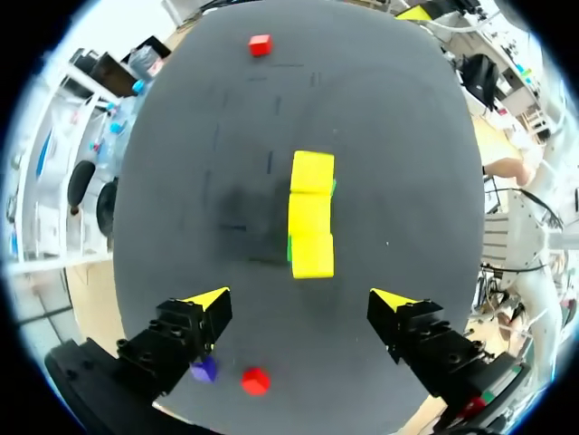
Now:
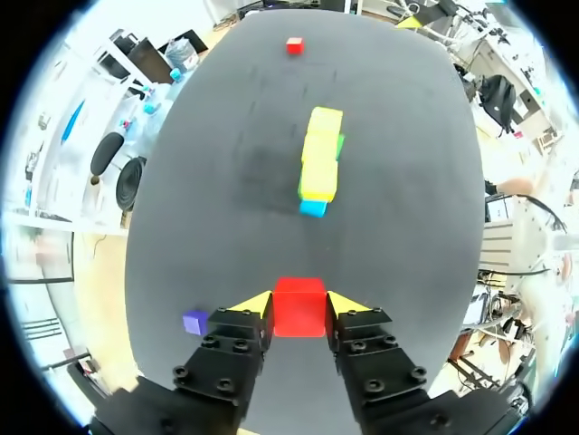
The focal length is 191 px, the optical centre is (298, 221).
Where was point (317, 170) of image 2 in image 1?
[310, 244]
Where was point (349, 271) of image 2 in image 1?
[349, 313]
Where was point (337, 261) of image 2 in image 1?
[337, 306]
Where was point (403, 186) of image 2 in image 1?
[402, 213]
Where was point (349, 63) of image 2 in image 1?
[329, 61]
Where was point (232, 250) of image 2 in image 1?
hidden
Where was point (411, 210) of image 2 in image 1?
[411, 239]
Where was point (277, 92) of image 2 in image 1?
[245, 109]
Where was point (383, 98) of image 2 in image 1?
[373, 103]
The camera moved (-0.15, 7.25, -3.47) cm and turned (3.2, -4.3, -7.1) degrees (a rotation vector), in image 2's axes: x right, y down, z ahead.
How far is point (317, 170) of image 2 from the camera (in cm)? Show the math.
Same point in image 1: (310, 244)
Lens distortion: small
Corrected for the turn = (310, 244) rotated by (-3.2, 4.3, 7.1) degrees = (321, 257)
Shift in y = 257 - 170 = 87 px
Pixels from centre = 257 - 221 = 36 px
Depth = (focal length · move down - pixels from centre · move ahead) / shift = (191 · 7.25 - 36 · (-3.47)) / 87 = (1384.75 - (-124.92)) / 87 = 1509.67 / 87 = 17.4 cm
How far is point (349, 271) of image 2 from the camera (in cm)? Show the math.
Same point in image 1: (349, 313)
Lens distortion: too large to triangulate
Estimated depth ≈ 24.4 cm
